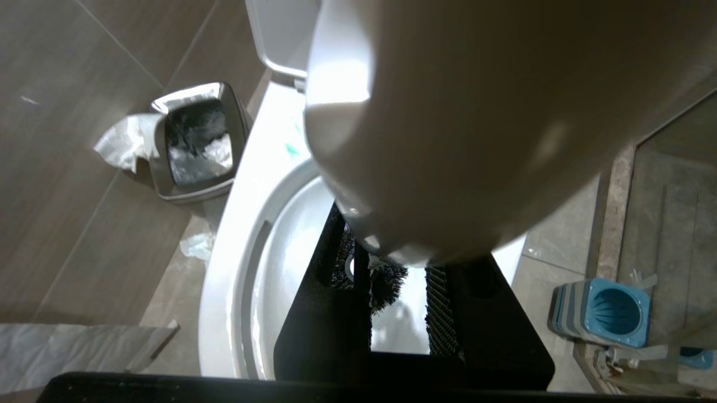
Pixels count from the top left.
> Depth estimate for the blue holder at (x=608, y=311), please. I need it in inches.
25.5 in
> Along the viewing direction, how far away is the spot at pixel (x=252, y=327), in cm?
47.7 cm
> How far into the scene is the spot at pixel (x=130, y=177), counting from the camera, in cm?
71.0 cm
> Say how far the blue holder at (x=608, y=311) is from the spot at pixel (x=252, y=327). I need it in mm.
618 mm
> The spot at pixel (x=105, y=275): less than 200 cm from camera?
yes
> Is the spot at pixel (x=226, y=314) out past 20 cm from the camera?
yes
